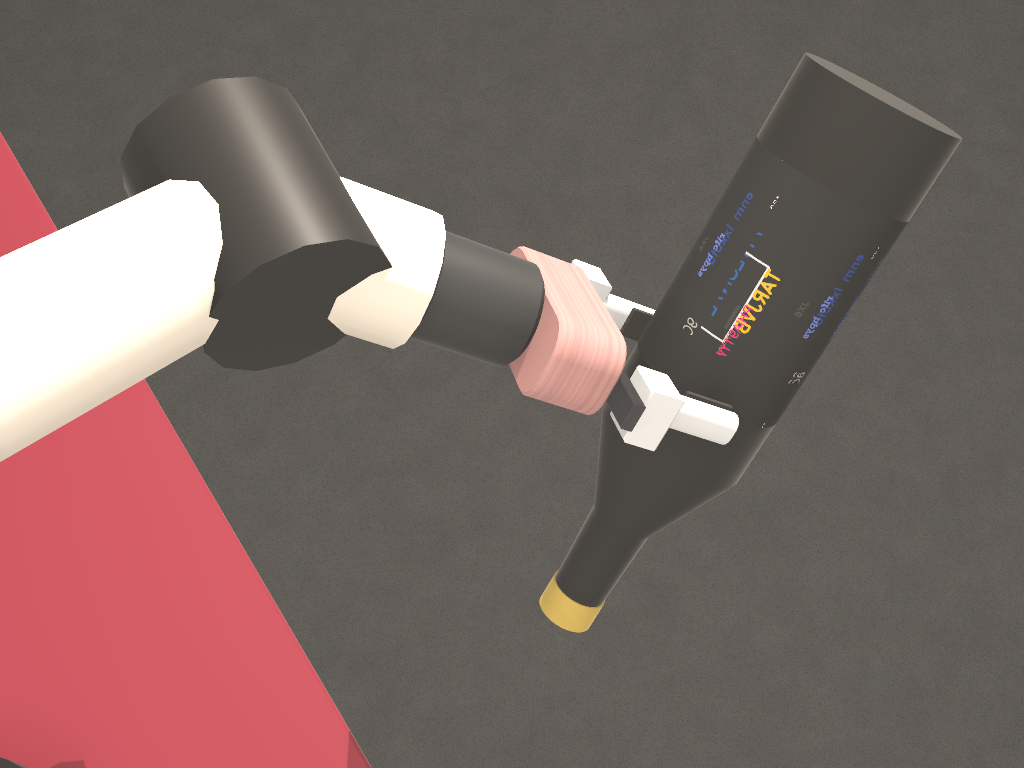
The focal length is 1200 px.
Question: How far back from the lens is the spot at (490, 570)?
Answer: 1.679 meters.

Question: Which object has the greater depth, the bottle at (757, 305) or the spot at (626, 552)?
Answer: The spot at (626, 552).

Question: What is the direct line distance between the spot at (152, 234) and the bottle at (757, 305)?
Answer: 0.251 meters.

Question: Along the viewing direction, how far away is the spot at (569, 660)?
Answer: 1.626 meters.

Question: Would you say the spot at (601, 128) or the spot at (613, 553) is farther from the camera?
Answer: The spot at (601, 128).

Question: What is the distance between the camera and the spot at (152, 234)?
Answer: 0.423 meters.

